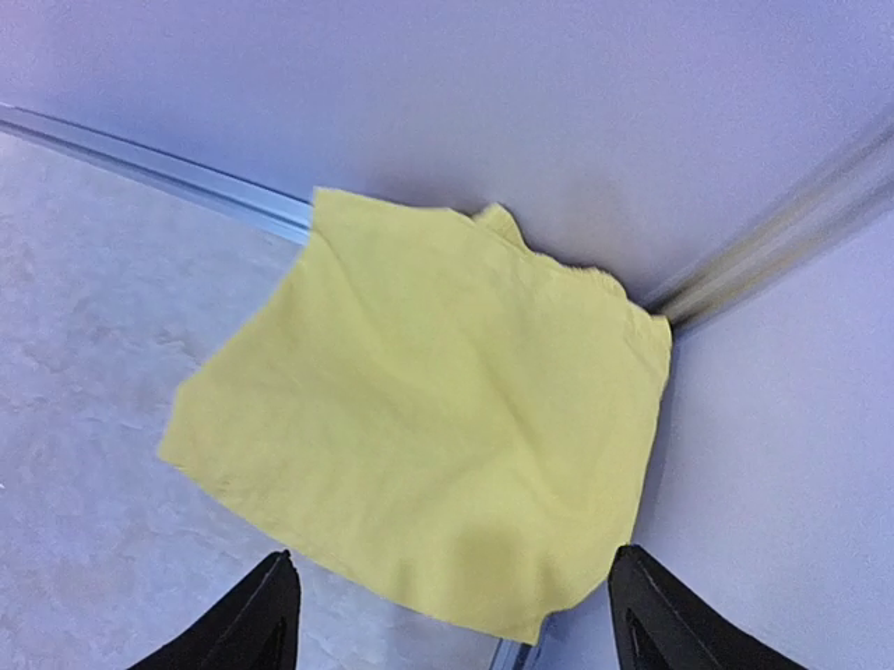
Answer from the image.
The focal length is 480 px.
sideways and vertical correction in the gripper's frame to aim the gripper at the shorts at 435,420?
0.4 in left, 3.2 in down.
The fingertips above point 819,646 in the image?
Yes.
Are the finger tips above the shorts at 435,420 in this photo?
No.
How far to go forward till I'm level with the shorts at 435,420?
7.0 in forward.
